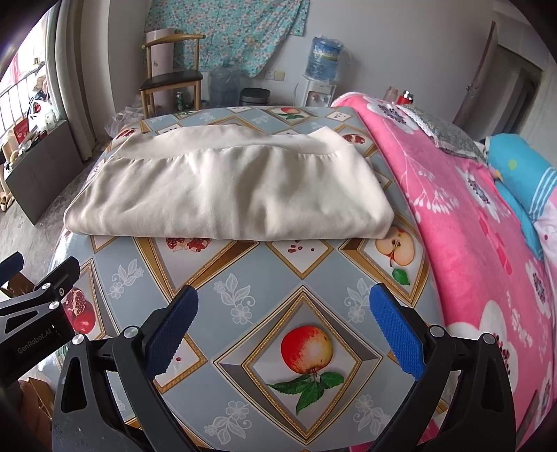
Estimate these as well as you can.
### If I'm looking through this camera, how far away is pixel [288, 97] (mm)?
1741

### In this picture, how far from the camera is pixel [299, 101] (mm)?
1691

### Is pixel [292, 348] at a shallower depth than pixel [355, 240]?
Yep.

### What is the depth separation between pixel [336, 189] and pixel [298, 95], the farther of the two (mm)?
1350

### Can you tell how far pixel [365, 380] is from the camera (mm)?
182

